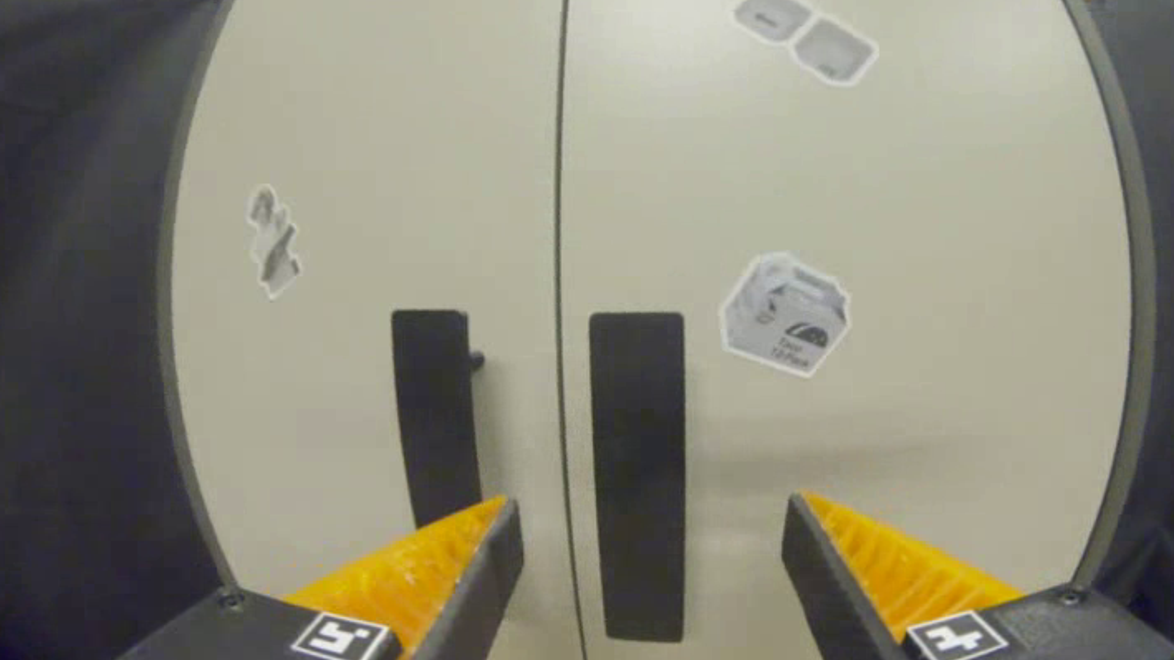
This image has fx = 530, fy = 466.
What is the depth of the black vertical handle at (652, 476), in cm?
17.7
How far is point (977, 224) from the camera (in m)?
0.182
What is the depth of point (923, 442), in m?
0.187
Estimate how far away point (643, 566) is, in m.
0.169
